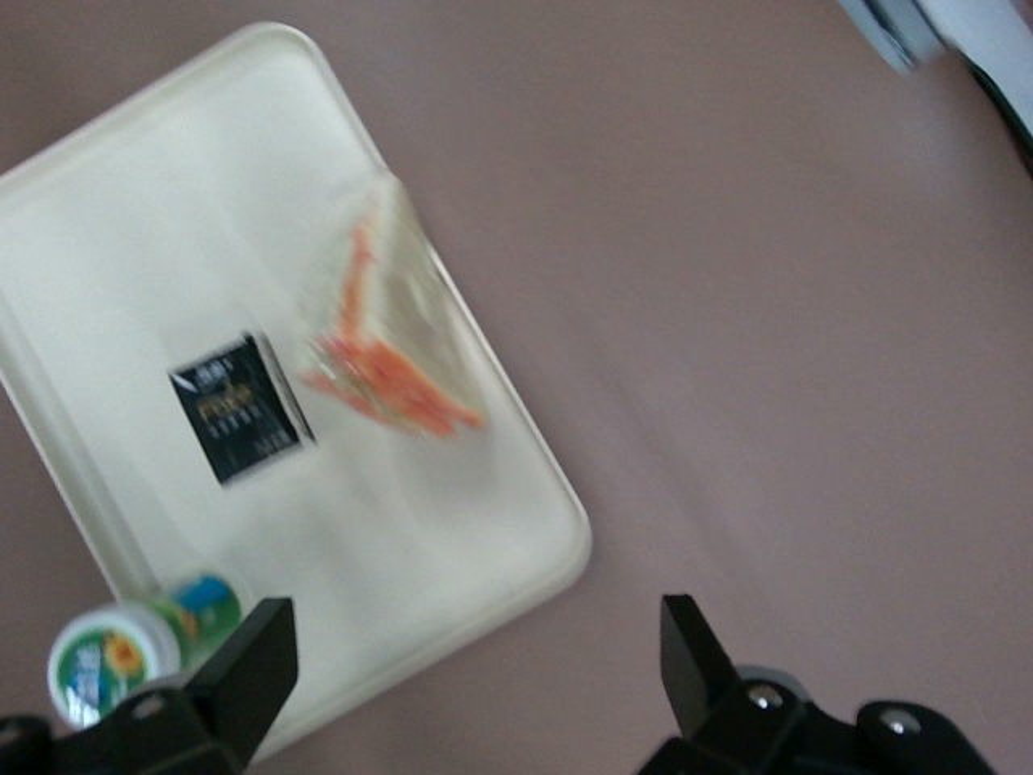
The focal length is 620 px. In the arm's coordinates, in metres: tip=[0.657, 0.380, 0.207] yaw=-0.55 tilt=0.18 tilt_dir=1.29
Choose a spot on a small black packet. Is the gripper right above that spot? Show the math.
Small black packet: pixel (238, 415)
Going straight down, the gripper lands at: (527, 494)
Gap right in the picture ≈ -0.160 m
Gap up in the picture ≈ 0.049 m
Picture right, in the arm's axes = (cos(yaw), sin(yaw)) = (cos(-0.55), sin(-0.55)) = (0.853, -0.523)
Picture up, in the arm's axes = (-sin(yaw), cos(yaw)) = (0.523, 0.853)
Move = gap right · picture right + gap up · picture up = -0.160 · (0.853, -0.523) + 0.049 · (0.523, 0.853) = (-0.111, 0.125) m
Target = tip + move = (0.657, 0.380) + (-0.111, 0.125) = (0.546, 0.505) m
Distance to move = √((-0.111)² + 0.125²) = 0.167 m
Lined up (within 0.02 m)? 0.167 ≥ 0.02, so no
